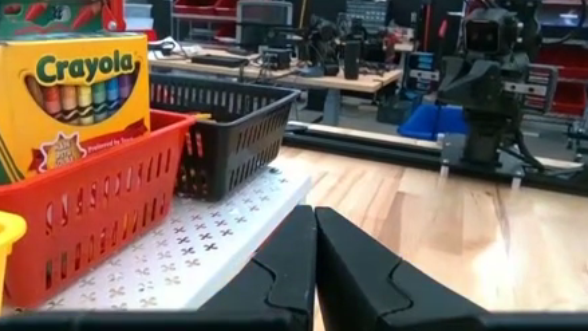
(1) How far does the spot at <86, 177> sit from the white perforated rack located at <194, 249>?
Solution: 7 cm
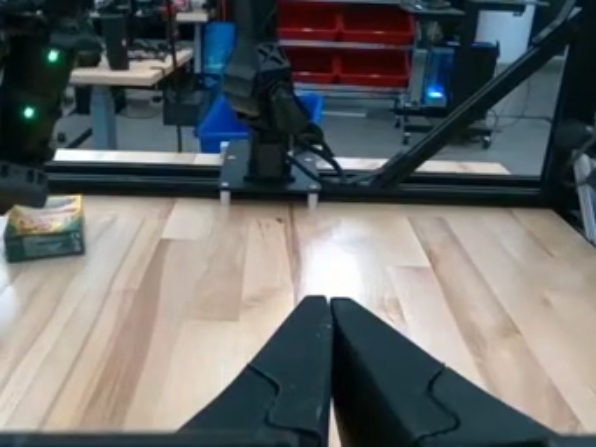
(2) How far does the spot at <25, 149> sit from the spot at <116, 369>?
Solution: 24 cm
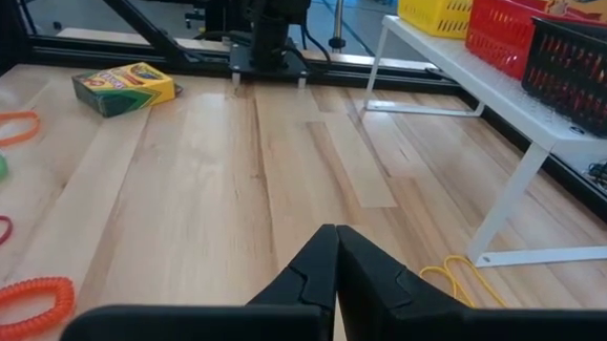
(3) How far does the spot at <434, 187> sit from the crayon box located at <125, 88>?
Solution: 39 cm
